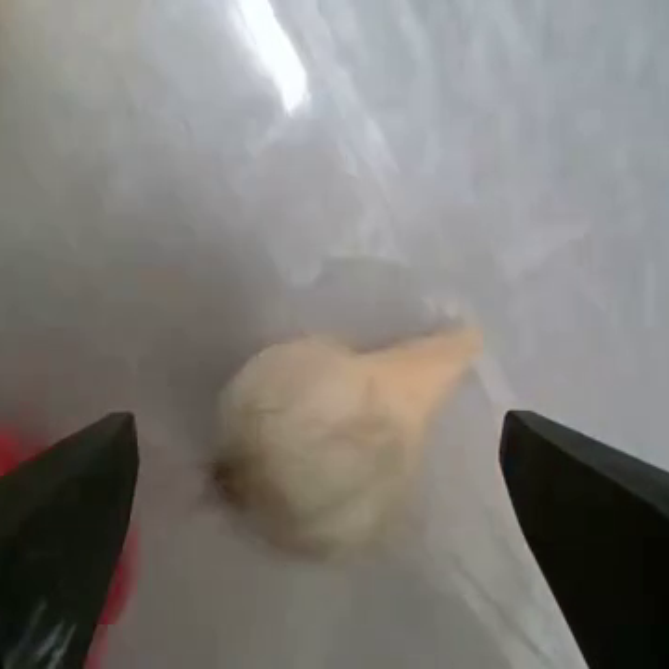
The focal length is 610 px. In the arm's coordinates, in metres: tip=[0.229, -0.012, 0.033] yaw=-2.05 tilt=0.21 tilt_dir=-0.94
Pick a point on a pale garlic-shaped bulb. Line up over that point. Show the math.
Pale garlic-shaped bulb: at (335, 432)
Where the gripper would land: (285, 383)
Error right in the image ≈ 0.013 m
Error up in the image ≈ -0.012 m
Image right, in the arm's axes = (cos(yaw), sin(yaw)) = (cos(-2.05), sin(-2.05)) = (-0.461, -0.887)
Image up, in the arm's axes = (-sin(yaw), cos(yaw)) = (0.887, -0.461)
Move = error right · image right + error up · image up = 0.013 · (-0.461, -0.887) + (-0.012) · (0.887, -0.461) = (-0.017, -0.006) m
Goal = tip + move = (0.229, -0.012) + (-0.017, -0.006) = (0.212, -0.018) m
Distance to move = √((-0.017)² + (-0.006)²) = 0.018 m
Lined up to begin with (within 0.02 m)? 0.018 < 0.02, so yes
